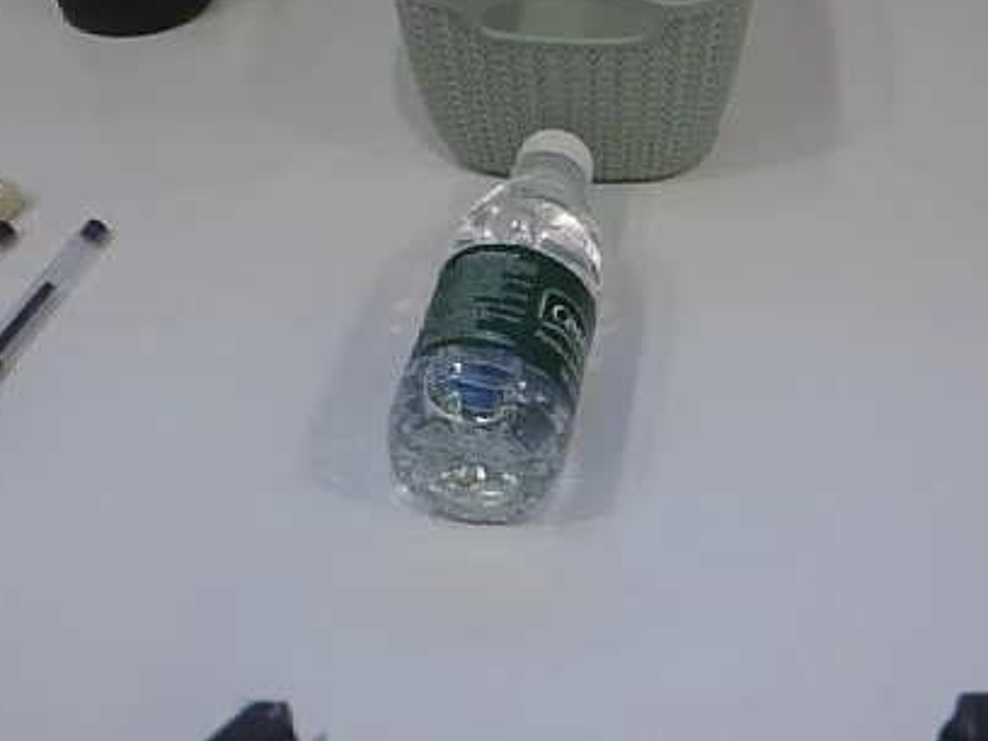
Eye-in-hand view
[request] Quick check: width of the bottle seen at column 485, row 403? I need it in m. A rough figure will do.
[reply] 0.06 metres
